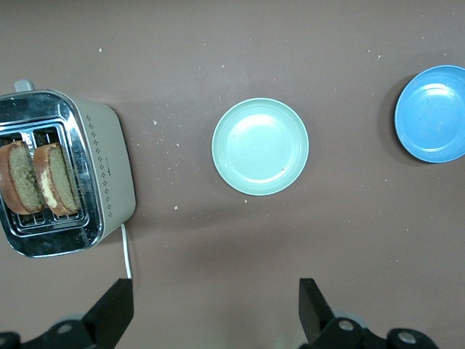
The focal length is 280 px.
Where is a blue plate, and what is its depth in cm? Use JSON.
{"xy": [434, 112], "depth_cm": 59.0}
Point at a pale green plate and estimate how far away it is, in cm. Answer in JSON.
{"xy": [261, 145], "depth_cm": 59.1}
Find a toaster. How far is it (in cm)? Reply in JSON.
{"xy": [110, 171], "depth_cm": 47.6}
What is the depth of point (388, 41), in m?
0.575
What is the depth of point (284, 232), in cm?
62.4
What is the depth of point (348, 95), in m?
0.588
